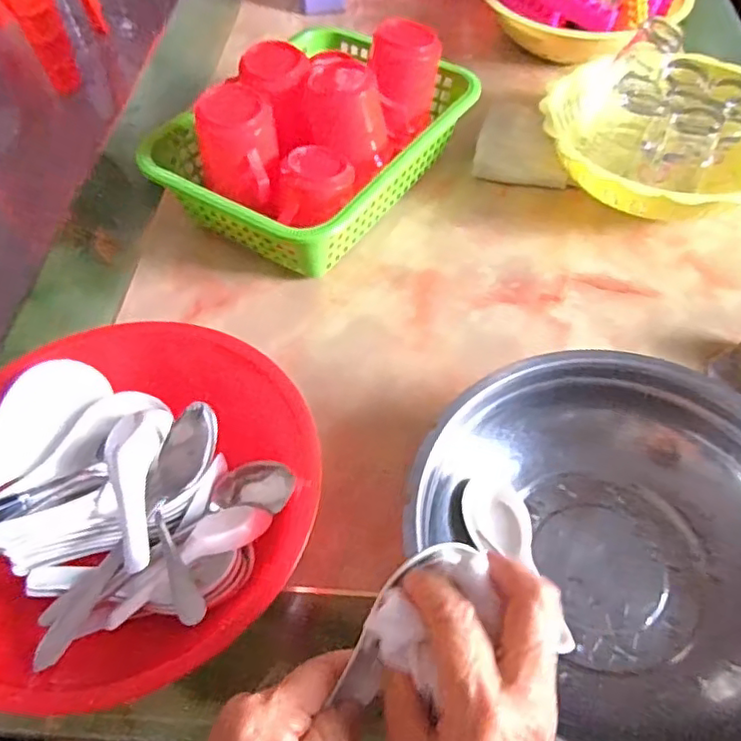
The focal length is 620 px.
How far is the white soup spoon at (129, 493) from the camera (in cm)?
39.2
